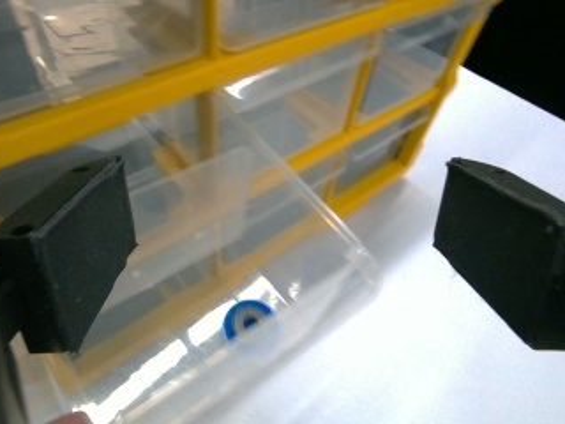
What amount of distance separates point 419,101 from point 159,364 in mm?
306

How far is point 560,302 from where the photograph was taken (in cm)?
7.6

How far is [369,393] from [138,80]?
0.267 m

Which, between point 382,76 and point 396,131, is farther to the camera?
point 396,131

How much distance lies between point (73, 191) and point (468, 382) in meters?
0.327

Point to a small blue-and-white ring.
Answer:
[248, 322]

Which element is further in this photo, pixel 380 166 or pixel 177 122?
pixel 380 166

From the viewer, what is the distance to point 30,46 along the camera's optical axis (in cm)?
12.0

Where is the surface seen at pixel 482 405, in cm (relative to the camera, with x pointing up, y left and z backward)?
(-14.7, -15.1, -29.6)

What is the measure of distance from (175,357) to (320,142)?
19.6cm

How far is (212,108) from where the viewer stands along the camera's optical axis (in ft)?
0.605

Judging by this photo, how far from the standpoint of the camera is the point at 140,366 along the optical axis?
28.1cm

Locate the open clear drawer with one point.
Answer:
[269,292]

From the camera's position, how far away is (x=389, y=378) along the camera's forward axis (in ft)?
0.987

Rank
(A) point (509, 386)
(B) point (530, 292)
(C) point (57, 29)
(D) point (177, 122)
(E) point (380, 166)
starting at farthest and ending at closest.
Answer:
(E) point (380, 166) → (A) point (509, 386) → (D) point (177, 122) → (C) point (57, 29) → (B) point (530, 292)

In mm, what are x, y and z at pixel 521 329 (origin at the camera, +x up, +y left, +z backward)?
(-24, -50, -82)

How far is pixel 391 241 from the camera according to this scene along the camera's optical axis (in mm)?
388

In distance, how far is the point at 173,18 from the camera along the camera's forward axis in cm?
14.8

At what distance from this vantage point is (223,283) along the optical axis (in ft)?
1.025
